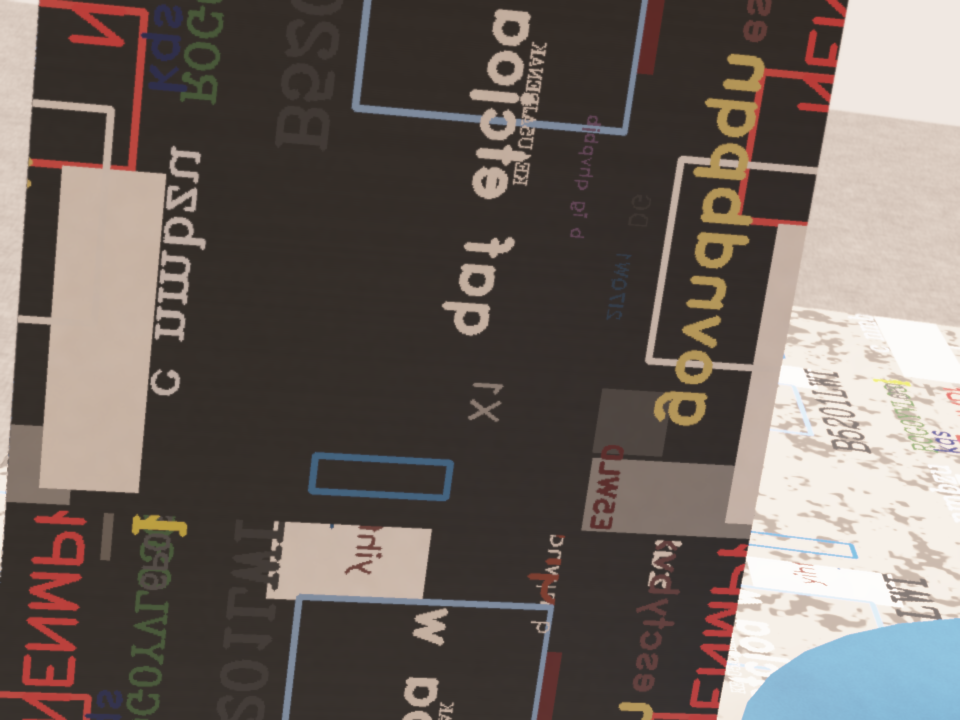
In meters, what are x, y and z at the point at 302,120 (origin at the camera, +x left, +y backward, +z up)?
(0.040, -0.504, 0.054)

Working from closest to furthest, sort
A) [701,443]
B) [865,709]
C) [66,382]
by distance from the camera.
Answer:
[66,382]
[701,443]
[865,709]

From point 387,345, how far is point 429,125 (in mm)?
54

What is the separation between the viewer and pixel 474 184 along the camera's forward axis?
1.695ft

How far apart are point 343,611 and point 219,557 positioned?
34 mm

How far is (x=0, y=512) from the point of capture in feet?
2.496

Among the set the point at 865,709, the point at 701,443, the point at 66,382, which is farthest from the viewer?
the point at 865,709

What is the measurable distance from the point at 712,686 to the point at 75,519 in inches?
6.67

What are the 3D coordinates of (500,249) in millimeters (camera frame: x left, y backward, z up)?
(-5, -523, 26)

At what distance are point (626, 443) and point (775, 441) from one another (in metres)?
0.396

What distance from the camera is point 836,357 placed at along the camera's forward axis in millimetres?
1056

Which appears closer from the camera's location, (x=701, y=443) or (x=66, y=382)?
(x=66, y=382)

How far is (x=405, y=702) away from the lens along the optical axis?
55.9 cm

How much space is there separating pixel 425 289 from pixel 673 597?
106 mm

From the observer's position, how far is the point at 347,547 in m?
0.542

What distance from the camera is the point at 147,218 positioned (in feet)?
1.659

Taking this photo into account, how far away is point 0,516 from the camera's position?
75.8cm

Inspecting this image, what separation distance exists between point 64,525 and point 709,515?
0.521ft

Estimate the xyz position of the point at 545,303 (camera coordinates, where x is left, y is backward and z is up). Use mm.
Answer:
(-16, -530, 13)

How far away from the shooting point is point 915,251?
399.1 centimetres

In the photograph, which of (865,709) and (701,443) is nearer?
(701,443)

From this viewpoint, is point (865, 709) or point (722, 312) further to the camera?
point (865, 709)

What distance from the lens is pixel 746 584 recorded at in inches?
30.93
